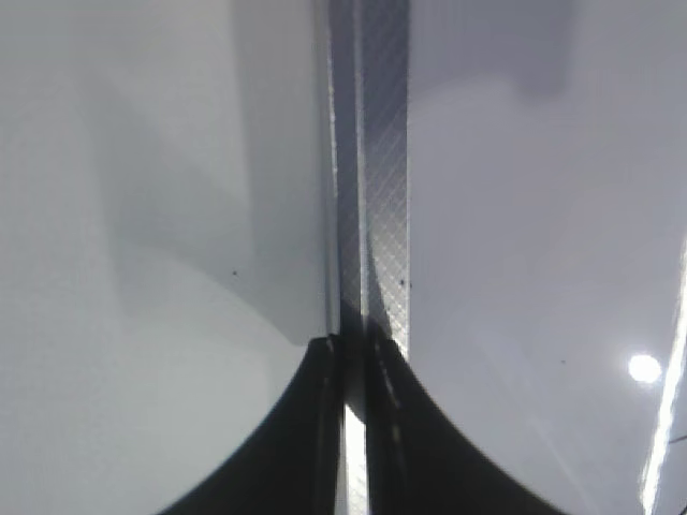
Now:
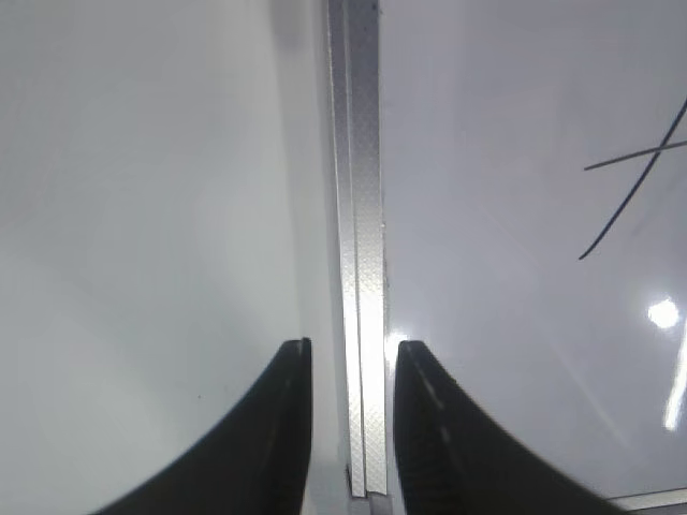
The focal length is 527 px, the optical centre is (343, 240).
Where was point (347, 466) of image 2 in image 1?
out of view
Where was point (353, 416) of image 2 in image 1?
out of view
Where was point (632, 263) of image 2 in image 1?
out of view
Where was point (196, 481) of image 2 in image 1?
on the gripper
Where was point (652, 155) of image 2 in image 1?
out of view
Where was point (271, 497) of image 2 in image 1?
on the gripper
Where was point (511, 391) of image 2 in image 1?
out of view
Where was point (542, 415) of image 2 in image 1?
out of view
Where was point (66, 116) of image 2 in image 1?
out of view
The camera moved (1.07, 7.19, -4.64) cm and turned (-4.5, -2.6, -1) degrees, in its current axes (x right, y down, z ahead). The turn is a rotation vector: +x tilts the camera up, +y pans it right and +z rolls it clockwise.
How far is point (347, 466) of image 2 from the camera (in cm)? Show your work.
In image 1: out of view, so can't triangulate
Depth ≈ 21.2 cm
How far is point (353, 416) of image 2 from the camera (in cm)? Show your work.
In image 1: out of view, so can't triangulate
Depth ≈ 20.1 cm
